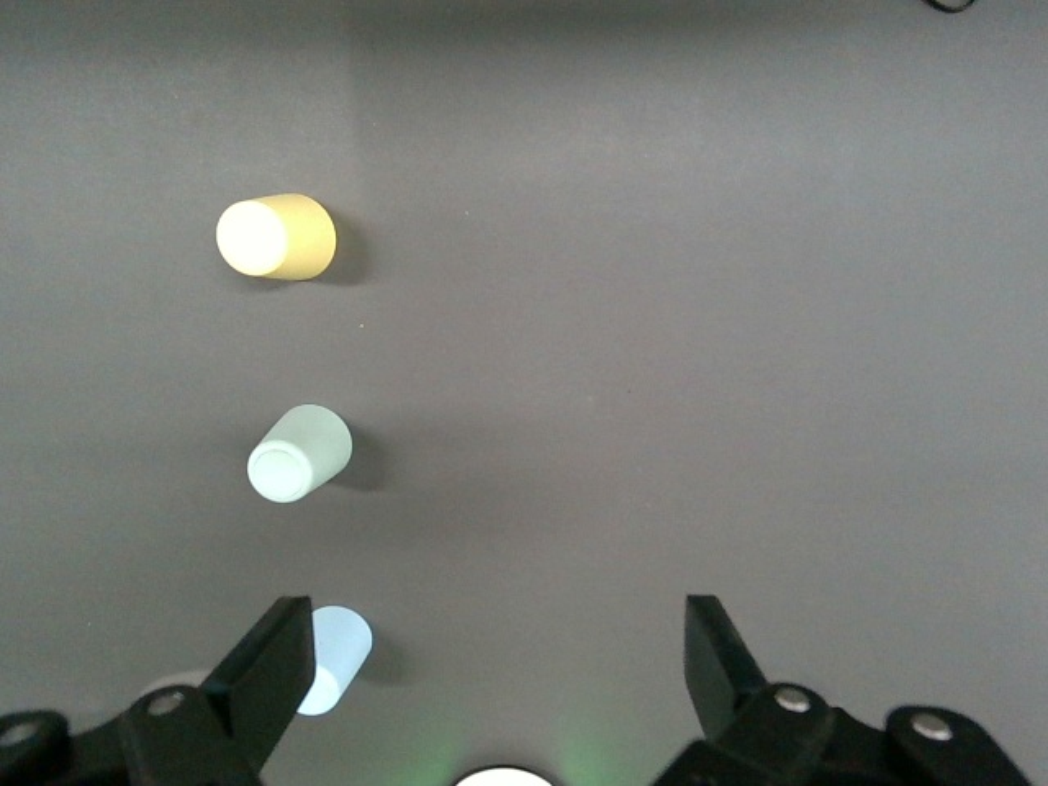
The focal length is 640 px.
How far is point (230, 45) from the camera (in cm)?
52.7
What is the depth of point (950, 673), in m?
0.671
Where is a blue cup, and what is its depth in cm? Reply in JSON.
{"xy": [338, 659], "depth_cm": 60.1}
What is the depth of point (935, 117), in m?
0.533
